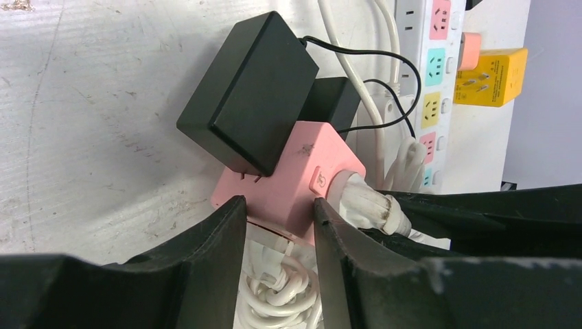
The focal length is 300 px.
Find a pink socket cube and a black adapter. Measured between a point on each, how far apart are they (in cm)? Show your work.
Pink socket cube: pixel (318, 155), depth ~ 15.4 cm
Black adapter: pixel (239, 116), depth ~ 13.5 cm
Offset across the image ~ 4.1 cm
Depth offset = 15.4 - 13.5 = 1.9 cm
Straight-line distance = sqrt(offset across the image**2 + depth offset**2) = sqrt(4.1**2 + 1.9**2) = 4.5 cm
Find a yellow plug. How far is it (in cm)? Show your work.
Pixel: (488, 86)
Edge pixels: (489, 105), (492, 50)
Size in the image = sqrt((492 - 489)**2 + (105 - 50)**2) = 55 px
Actual size ~ 6.5 cm
Depth = focal length * actual size / size in the image = 300 * 6.5 / 55 = 35.5 cm
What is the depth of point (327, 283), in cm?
8.6
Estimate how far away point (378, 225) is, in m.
0.15
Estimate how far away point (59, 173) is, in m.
0.15
